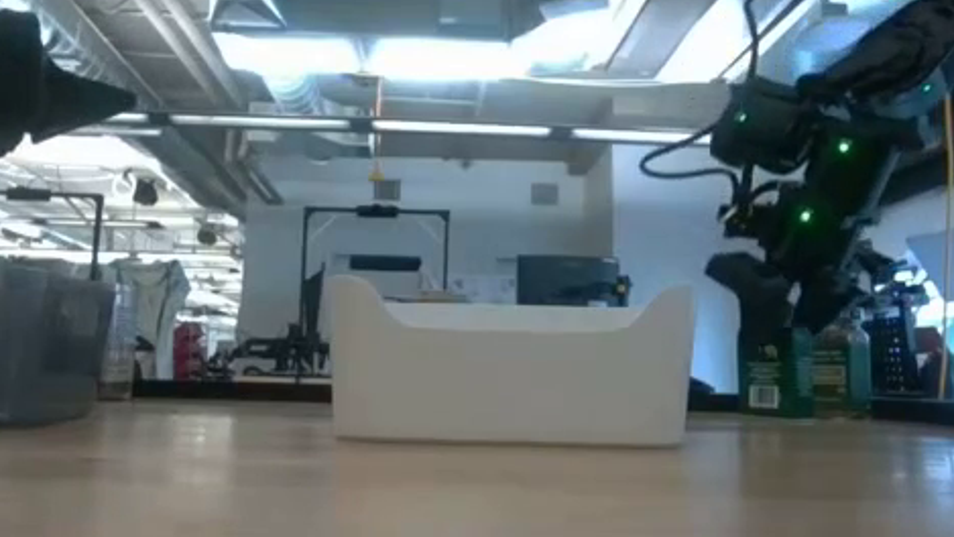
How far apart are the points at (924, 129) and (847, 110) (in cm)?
6.4
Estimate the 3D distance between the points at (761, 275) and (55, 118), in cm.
52.8
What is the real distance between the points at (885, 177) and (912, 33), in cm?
10.2
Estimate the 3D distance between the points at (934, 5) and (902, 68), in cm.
5.0
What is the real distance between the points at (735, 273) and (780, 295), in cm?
3.8
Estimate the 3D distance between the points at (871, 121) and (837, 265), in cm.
11.2
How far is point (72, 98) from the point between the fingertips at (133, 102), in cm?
4.8
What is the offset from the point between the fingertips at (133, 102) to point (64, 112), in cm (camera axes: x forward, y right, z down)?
-4.7, -2.8, 2.2
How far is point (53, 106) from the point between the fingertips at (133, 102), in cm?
6.2
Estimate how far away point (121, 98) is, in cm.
50.5
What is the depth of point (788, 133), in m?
0.528
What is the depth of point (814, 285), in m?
0.597
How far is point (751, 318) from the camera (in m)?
0.572
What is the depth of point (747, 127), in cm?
55.1
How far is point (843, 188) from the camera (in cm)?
50.7
